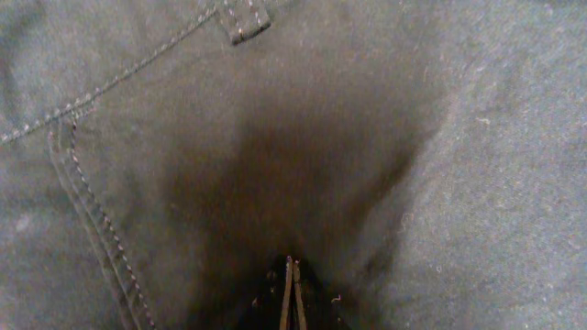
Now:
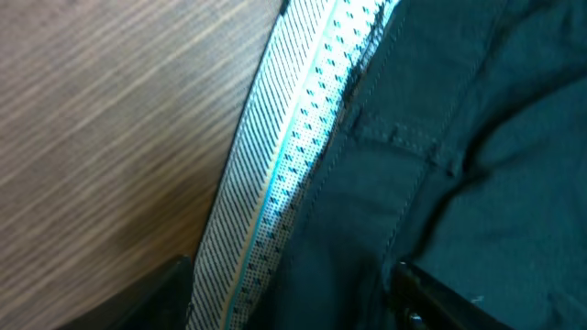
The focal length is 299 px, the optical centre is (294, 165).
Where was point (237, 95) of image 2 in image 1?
out of view
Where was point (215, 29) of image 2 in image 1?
out of view
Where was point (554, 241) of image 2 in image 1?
out of view
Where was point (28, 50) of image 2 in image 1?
out of view
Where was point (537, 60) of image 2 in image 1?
out of view
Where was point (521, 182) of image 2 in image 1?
out of view
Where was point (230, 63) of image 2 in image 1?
out of view
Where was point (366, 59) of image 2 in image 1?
out of view
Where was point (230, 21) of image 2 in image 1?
out of view
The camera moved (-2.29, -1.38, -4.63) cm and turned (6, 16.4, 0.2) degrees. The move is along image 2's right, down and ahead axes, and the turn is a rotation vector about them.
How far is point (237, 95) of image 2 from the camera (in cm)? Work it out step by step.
Same point in image 1: out of view, so can't triangulate
Estimated depth ≈ 12.9 cm
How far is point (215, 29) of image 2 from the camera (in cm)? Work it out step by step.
Same point in image 1: out of view, so can't triangulate
Estimated depth ≈ 12.6 cm
